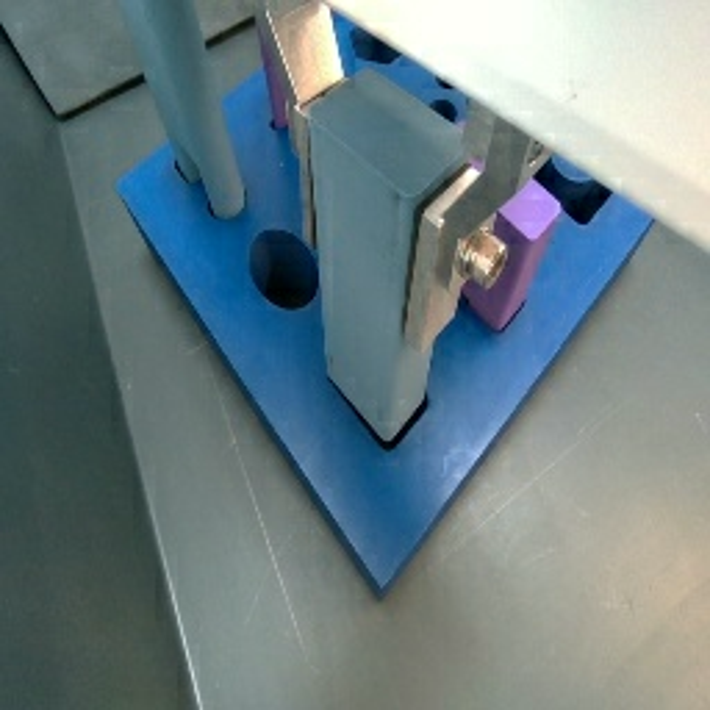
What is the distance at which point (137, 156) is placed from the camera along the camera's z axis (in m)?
0.340

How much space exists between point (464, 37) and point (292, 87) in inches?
2.56

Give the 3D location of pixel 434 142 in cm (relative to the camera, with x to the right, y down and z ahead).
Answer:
(2.4, -4.4, 11.8)

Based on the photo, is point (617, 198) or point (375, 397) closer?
point (375, 397)

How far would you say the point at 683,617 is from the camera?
0.678 feet

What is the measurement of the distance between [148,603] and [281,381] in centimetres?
10.5

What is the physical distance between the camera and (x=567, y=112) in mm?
68

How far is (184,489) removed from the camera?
24.2 centimetres

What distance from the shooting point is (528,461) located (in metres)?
0.238

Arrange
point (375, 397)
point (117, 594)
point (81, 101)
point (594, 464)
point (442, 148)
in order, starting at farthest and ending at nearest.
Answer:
point (81, 101)
point (594, 464)
point (117, 594)
point (375, 397)
point (442, 148)

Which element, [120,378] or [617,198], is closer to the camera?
[617,198]

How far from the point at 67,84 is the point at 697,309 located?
18.71 inches

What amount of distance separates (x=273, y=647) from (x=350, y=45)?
0.283 metres

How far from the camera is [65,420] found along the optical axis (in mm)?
218

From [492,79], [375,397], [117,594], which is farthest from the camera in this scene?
[117,594]

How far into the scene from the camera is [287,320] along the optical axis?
0.220 m

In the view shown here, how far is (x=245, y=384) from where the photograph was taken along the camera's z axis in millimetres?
209

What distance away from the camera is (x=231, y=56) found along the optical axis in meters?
0.379

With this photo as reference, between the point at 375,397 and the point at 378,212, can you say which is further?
the point at 375,397

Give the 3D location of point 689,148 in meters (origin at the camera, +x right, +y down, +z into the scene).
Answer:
(0.047, -0.022, 0.059)

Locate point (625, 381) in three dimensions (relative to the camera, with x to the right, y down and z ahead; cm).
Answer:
(16.3, 1.0, 25.1)

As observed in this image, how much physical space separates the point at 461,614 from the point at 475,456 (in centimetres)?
6.6

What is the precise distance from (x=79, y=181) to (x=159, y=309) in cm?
12.3
